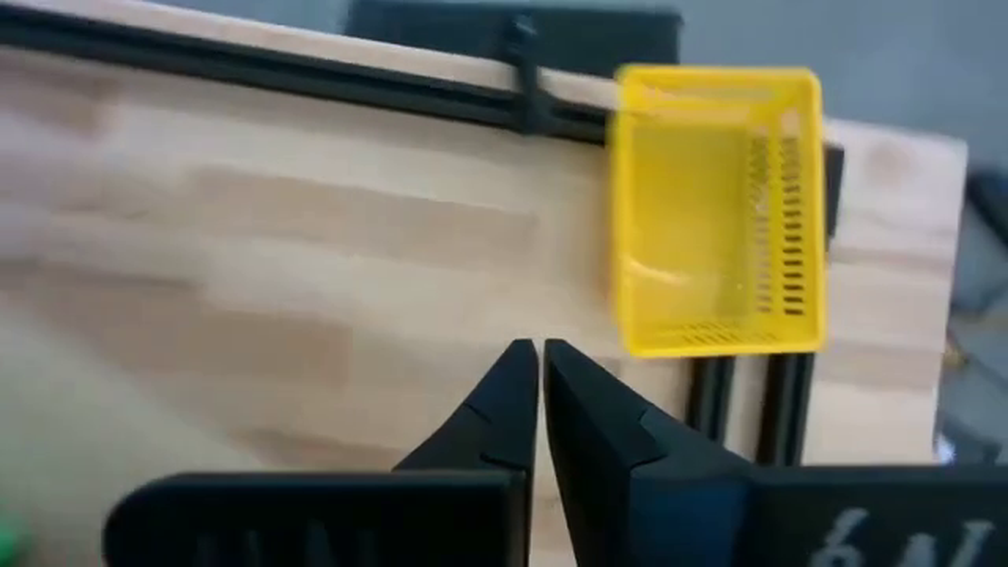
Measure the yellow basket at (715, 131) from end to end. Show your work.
Real size ≈ 16.8 cm
Edges: (715, 70), (720, 353)
Size in pixels = √((720 − 715)² + (353 − 70)²) = 283 px
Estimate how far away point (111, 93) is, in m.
0.32
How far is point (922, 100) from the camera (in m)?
1.10
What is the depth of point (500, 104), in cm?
33.4
